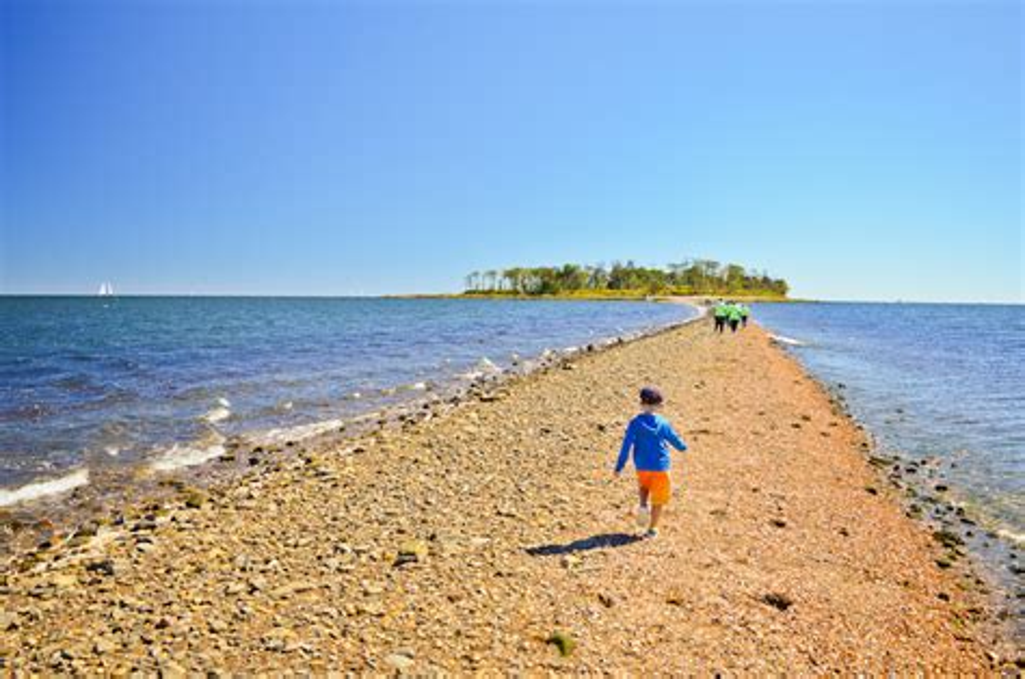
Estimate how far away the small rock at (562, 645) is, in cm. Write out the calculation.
Edge pixels: (550, 633), (573, 651)
Real span ≈ 27.4 cm
Span in pixels = √((573 - 550)² + (651 - 633)²) = 29 px
Focal length ≈ 580 px
Depth = focal length × real span / span in pixels = 580 × 27.4 / 29 = 548.0 cm
